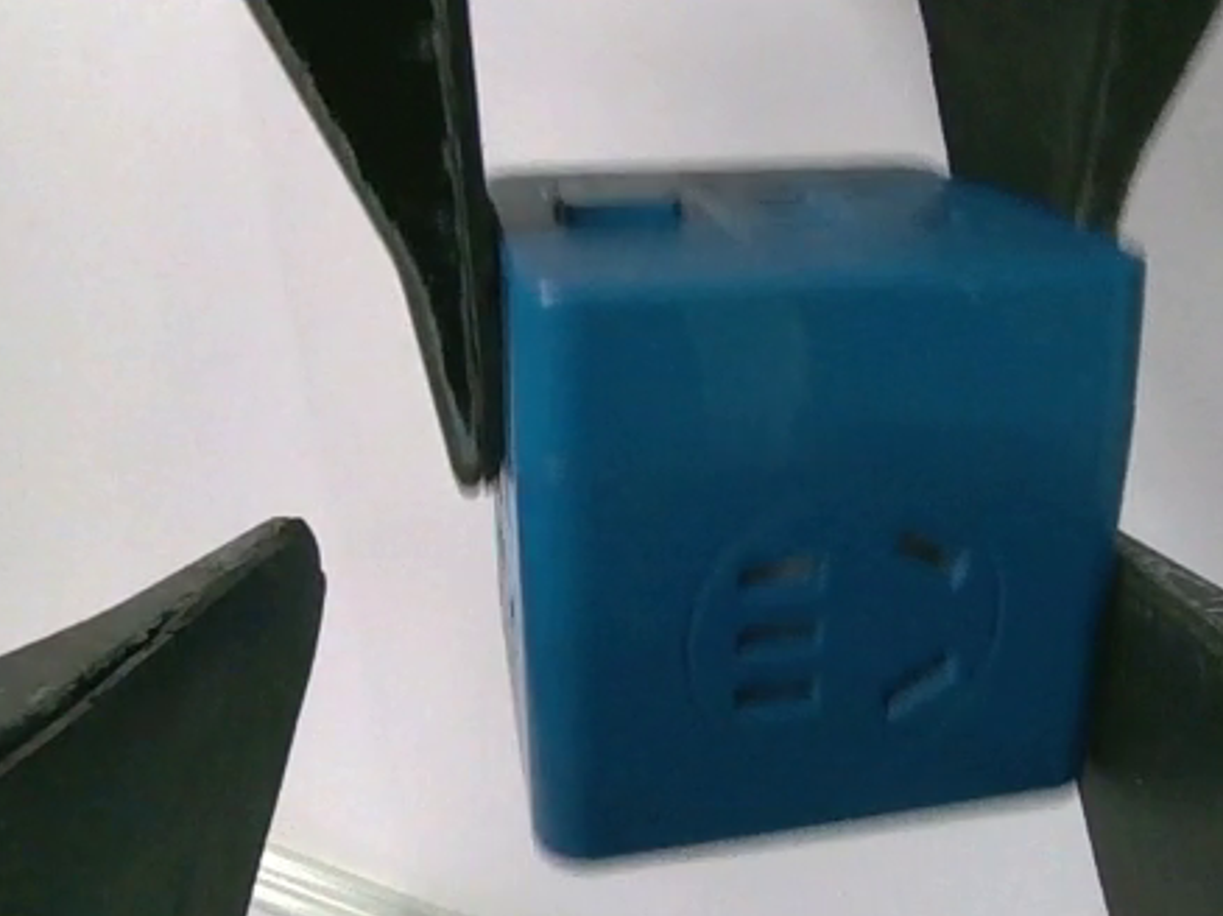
the blue cube socket at pixel (827, 342) aperture needed (metres) = 0.06
